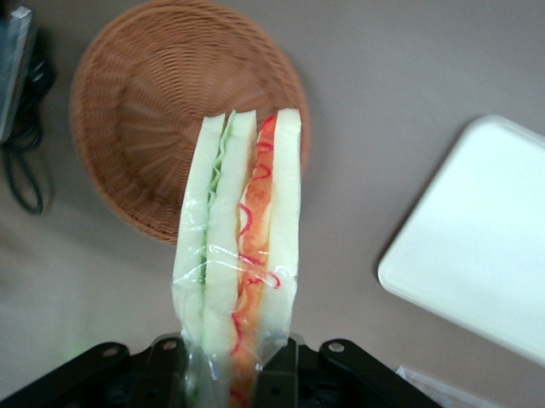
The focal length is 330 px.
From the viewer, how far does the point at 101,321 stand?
58.1cm

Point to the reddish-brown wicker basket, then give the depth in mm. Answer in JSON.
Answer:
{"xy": [146, 111], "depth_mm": 435}

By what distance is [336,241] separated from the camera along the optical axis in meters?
0.483

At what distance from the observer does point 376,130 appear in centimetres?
42.5

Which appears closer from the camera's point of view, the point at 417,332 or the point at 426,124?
the point at 426,124

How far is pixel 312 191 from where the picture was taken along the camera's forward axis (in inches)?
18.19

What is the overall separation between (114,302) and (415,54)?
58.7 cm

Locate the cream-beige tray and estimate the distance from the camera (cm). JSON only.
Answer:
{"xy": [477, 264], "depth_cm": 46.7}

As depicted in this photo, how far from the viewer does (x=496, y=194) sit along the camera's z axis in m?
0.432

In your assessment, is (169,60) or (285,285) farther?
(169,60)

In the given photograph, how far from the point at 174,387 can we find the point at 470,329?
549 mm

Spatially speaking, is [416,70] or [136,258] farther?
[136,258]

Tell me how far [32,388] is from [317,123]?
1.298 ft

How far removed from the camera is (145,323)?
0.572m

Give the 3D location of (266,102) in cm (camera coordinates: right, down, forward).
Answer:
(-1.1, -13.3, 41.3)

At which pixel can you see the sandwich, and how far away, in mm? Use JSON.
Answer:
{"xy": [240, 256], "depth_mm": 115}

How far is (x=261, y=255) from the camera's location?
0.115m

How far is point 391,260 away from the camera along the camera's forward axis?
480mm

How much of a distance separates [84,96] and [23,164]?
187 mm

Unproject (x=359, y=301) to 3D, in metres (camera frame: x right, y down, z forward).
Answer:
(0.131, 0.144, 0.511)
